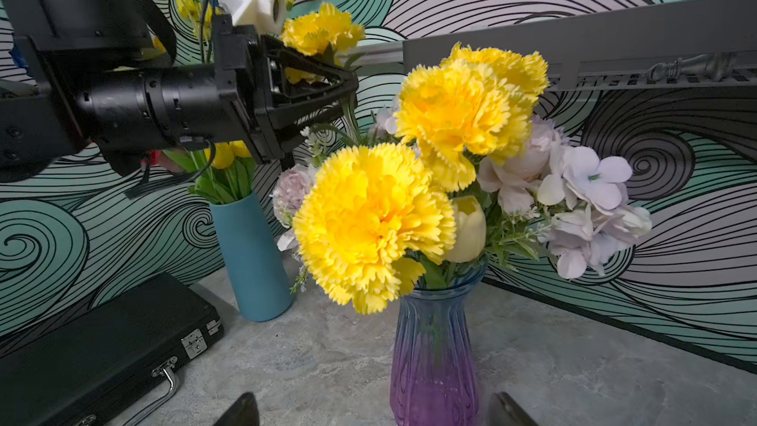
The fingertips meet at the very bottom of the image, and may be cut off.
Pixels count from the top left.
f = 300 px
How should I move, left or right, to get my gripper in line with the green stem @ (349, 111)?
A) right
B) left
B

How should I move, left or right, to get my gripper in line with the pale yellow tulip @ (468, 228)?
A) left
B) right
B

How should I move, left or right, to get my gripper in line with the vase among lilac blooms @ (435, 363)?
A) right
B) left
A

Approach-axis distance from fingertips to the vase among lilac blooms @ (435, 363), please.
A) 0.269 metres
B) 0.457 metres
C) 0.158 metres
C

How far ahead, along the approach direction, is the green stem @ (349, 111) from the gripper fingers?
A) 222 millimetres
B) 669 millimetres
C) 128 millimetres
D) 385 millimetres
A

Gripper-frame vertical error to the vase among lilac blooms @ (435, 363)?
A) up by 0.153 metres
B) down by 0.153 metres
B

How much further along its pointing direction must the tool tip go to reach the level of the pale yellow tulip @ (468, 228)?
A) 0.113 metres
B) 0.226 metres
A

